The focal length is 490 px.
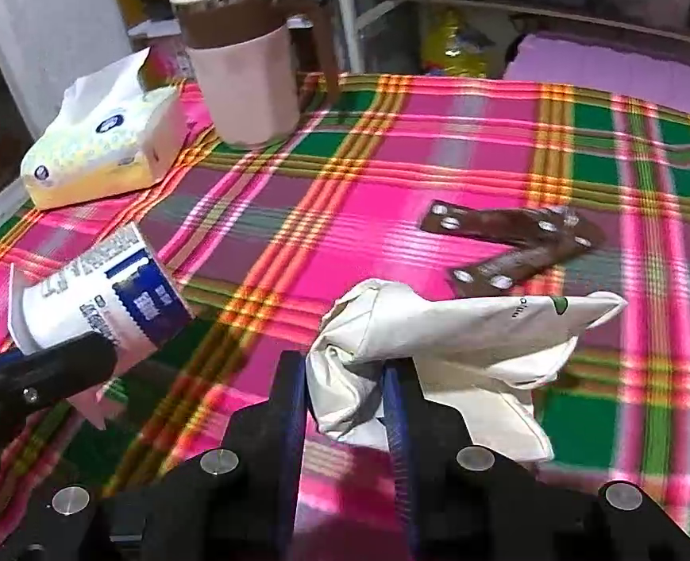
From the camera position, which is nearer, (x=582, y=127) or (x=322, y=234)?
(x=322, y=234)

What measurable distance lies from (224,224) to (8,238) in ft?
0.74

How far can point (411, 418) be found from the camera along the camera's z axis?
0.10m

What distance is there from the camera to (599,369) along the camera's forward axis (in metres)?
0.20

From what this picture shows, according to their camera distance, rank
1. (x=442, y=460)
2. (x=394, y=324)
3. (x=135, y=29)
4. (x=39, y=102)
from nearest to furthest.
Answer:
(x=442, y=460)
(x=394, y=324)
(x=39, y=102)
(x=135, y=29)

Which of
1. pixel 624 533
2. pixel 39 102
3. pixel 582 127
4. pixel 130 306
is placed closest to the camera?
pixel 624 533

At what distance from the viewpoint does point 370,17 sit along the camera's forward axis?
3.200 feet

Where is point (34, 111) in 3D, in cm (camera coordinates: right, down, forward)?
(-87.6, -46.0, 111.3)

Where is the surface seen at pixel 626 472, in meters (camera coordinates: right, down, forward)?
(0.115, 0.081, 0.167)

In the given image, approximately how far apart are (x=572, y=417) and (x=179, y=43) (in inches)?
54.19

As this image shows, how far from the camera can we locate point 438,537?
68 mm

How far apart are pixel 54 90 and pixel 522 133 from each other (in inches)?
50.56

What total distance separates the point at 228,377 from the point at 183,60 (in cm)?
128.7

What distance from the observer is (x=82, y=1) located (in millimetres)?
1054

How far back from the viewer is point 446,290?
0.833 feet

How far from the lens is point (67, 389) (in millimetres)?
139

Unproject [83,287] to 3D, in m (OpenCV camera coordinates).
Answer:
(-0.096, 0.004, 0.162)

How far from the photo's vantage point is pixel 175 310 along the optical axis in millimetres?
176

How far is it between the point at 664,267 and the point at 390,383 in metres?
0.21

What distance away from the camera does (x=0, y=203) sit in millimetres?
1146

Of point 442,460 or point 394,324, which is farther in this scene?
point 394,324

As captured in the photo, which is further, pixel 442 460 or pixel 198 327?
pixel 198 327

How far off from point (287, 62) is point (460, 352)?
1.020 ft
